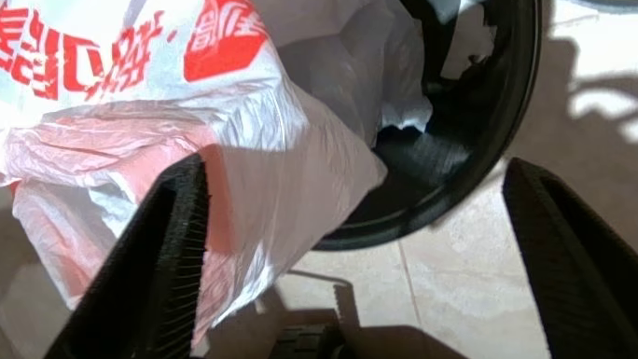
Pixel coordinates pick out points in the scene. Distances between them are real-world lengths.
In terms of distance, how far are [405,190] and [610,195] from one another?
0.298 meters

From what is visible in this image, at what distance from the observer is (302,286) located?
70.4cm

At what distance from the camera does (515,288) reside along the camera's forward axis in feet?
2.083

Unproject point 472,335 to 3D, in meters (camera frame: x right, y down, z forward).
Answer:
(0.168, 0.173, 0.665)

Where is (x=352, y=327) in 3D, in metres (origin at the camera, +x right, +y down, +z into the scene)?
(0.037, 0.174, 0.703)

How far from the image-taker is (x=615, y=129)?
560 millimetres

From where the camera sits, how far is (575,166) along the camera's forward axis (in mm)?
579

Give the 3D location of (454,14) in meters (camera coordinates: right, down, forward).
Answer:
(0.113, -0.139, 0.515)

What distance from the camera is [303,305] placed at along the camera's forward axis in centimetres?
71.2

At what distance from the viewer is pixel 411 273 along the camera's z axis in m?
0.661

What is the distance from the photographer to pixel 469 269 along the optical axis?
64.2 cm

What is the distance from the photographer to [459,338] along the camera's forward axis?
672 millimetres

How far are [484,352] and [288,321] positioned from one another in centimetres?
22.9

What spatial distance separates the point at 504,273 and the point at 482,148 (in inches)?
12.89

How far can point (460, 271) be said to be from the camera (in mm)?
645

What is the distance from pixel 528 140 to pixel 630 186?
10.3cm
